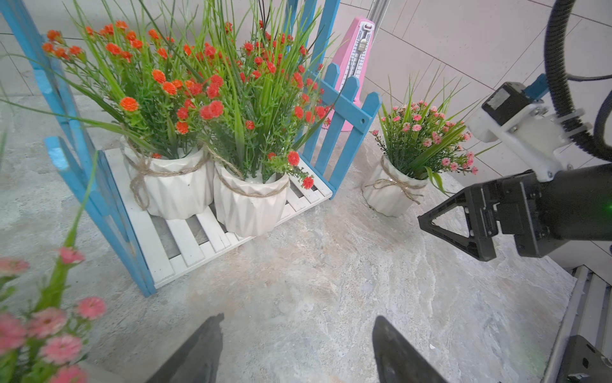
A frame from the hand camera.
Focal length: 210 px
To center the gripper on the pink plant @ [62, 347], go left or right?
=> Easy: left.
